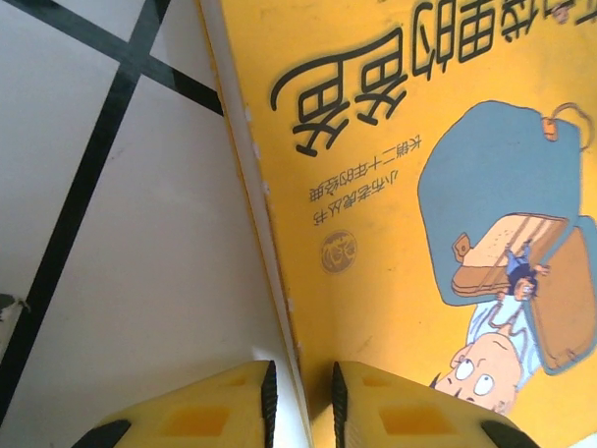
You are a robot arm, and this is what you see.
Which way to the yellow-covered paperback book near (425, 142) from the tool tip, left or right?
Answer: right
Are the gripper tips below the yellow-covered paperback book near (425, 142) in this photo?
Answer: yes
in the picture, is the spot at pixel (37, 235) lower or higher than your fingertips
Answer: higher
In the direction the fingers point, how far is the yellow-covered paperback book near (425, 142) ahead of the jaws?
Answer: 2.0 centimeters
